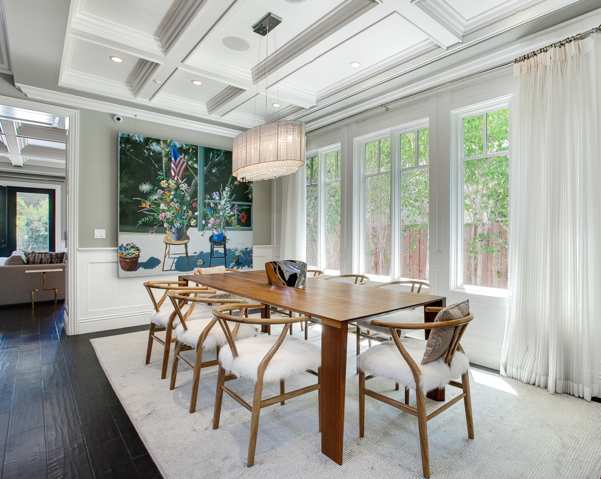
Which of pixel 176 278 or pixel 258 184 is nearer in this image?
pixel 176 278

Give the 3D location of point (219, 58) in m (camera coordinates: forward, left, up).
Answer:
(3.44, 0.82, 1.82)

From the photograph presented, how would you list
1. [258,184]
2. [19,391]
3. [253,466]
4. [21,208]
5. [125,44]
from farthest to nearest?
[21,208] → [258,184] → [125,44] → [19,391] → [253,466]

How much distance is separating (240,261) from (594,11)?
4.62m

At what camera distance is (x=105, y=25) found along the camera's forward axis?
9.33 ft

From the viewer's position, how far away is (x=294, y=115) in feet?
15.6

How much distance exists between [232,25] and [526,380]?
12.3ft

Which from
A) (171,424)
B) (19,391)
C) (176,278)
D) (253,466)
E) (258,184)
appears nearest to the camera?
(253,466)

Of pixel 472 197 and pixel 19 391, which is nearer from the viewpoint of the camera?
pixel 19 391

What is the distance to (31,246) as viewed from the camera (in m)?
8.22

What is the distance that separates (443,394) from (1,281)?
631 centimetres

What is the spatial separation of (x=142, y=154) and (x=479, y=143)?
12.9 ft

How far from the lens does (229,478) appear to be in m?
1.60

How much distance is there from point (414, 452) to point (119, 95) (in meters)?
4.63

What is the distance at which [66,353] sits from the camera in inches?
132

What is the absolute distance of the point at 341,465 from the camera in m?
1.70

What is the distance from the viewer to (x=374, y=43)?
3092 millimetres

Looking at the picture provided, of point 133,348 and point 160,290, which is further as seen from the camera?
point 160,290

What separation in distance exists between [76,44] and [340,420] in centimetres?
384

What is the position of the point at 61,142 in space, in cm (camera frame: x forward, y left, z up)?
(580, 405, 165)

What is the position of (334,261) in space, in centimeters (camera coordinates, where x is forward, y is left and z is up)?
(482, -48, -31)

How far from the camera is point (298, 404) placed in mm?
2355

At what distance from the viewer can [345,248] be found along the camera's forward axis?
4.45 m
